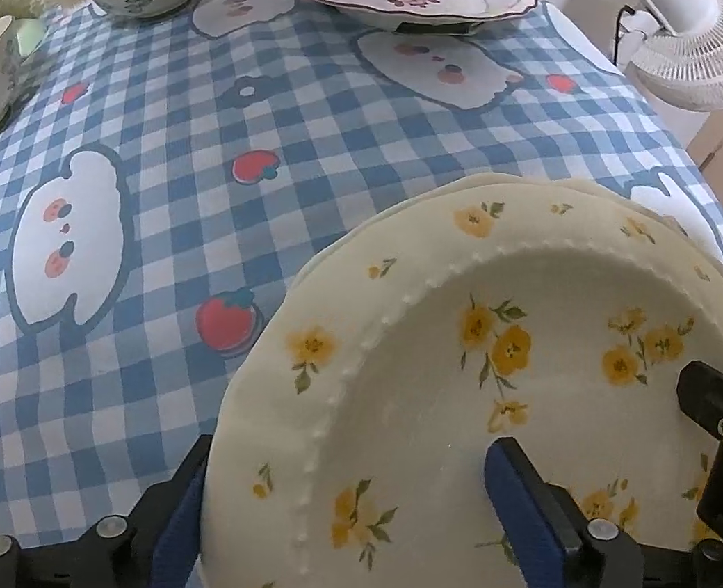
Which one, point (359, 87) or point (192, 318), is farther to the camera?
point (359, 87)

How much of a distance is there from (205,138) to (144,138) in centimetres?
3.9

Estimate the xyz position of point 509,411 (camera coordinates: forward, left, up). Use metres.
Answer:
(0.124, -0.046, -0.036)

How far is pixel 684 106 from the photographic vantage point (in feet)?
1.460

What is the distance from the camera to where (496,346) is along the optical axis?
124 millimetres

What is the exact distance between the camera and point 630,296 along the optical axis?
122mm

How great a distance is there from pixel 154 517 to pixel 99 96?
10.65 inches

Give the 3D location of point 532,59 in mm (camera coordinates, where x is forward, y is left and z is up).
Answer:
(236, -113, 157)

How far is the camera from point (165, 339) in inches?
5.97

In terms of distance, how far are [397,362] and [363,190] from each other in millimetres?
95

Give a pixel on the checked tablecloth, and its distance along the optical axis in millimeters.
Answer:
(158, 121), 208 millimeters

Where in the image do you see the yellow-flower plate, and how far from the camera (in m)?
[498, 413], 0.123 m

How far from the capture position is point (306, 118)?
20.3 centimetres

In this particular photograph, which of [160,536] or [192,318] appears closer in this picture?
[160,536]

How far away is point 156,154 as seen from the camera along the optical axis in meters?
0.196

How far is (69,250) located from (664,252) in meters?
0.252

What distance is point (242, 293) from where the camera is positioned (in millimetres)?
160

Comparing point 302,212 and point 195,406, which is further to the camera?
point 302,212

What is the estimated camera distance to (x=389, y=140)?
0.195 m
